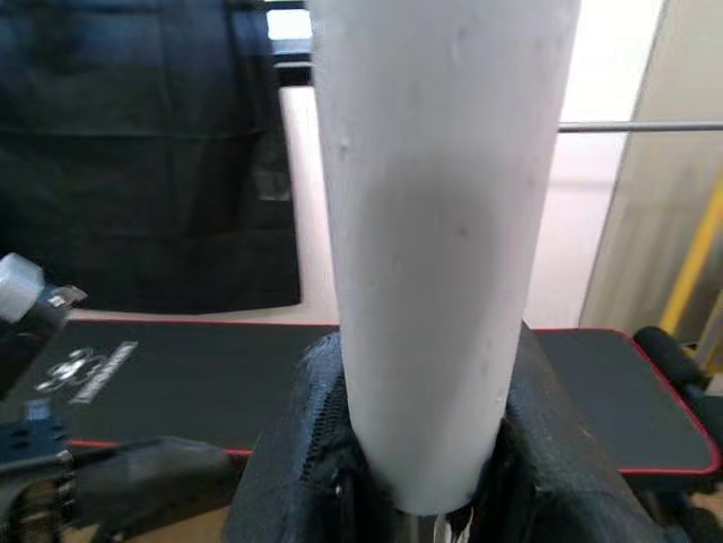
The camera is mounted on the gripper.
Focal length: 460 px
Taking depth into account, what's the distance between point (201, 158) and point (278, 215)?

6.8 inches.

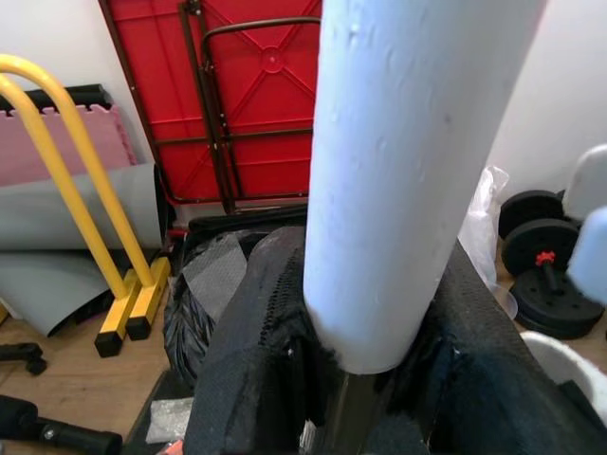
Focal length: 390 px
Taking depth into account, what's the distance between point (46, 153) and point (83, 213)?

6.7 inches.

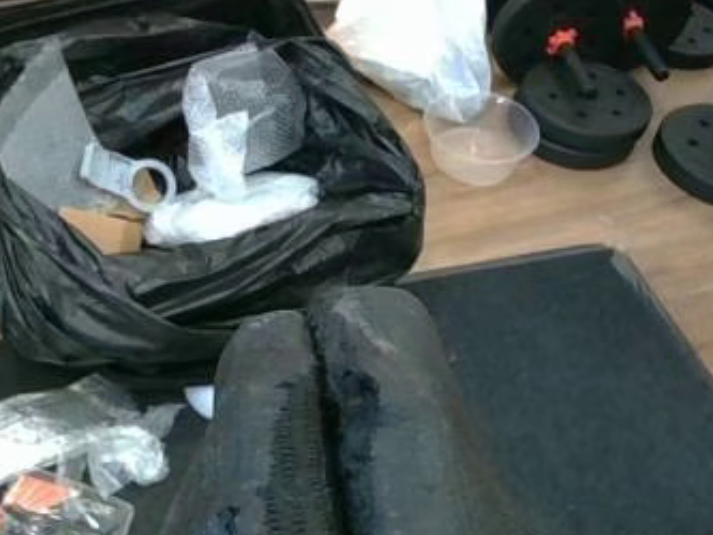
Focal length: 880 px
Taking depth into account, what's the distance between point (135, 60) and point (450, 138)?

19.8 inches.

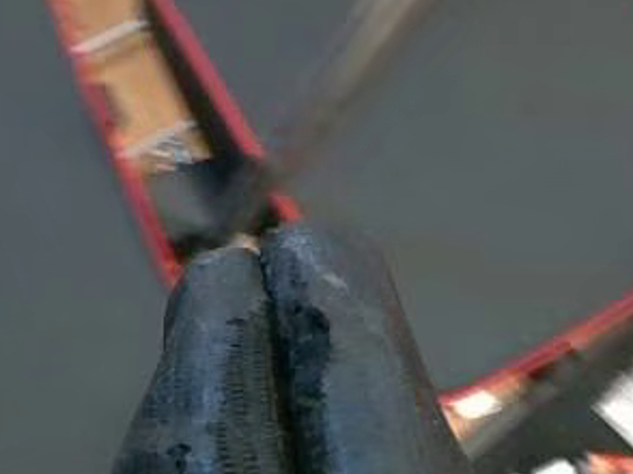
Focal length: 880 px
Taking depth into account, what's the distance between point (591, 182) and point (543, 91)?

2.0 inches.

